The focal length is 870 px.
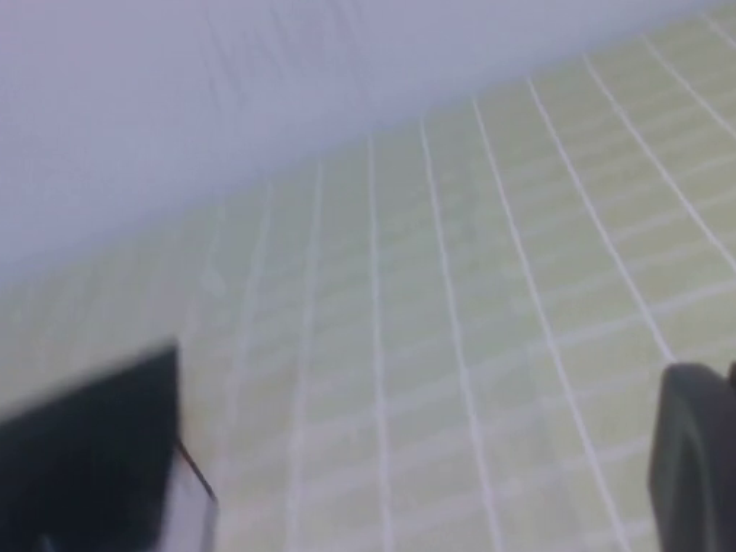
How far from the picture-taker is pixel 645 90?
0.651 metres

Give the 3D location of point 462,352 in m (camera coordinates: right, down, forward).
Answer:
(0.051, 0.041, 0.470)

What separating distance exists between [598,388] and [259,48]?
1.512 ft

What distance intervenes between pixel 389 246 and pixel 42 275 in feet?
1.275

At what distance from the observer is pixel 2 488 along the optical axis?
0.455 m

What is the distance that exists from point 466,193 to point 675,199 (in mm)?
156

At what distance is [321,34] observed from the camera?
736 millimetres

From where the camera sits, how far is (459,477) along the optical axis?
39.5cm

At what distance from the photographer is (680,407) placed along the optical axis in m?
0.108

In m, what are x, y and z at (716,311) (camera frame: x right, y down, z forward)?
(0.166, 0.017, 0.417)

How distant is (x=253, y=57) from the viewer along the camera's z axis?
74.4 centimetres

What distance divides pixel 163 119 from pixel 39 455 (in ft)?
1.266

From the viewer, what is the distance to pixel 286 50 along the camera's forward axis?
0.742 metres

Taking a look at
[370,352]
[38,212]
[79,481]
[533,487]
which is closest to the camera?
[533,487]

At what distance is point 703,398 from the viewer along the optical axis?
0.103m

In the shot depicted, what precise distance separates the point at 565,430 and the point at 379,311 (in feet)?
0.566

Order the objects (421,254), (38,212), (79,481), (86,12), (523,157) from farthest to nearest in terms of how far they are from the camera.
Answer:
(38,212) > (86,12) > (523,157) > (421,254) > (79,481)

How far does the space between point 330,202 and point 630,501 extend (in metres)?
0.410

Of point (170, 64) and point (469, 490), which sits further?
point (170, 64)

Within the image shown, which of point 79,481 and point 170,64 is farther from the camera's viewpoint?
point 170,64

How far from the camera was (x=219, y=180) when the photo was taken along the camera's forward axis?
799 millimetres

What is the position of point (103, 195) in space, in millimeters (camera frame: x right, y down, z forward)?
(-241, -74, 802)

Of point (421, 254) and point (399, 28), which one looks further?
point (399, 28)
